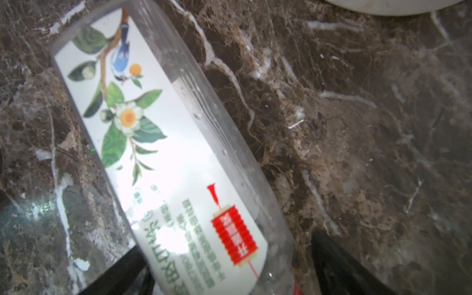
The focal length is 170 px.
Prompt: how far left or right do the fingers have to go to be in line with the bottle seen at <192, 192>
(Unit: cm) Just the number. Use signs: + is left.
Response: +1.6

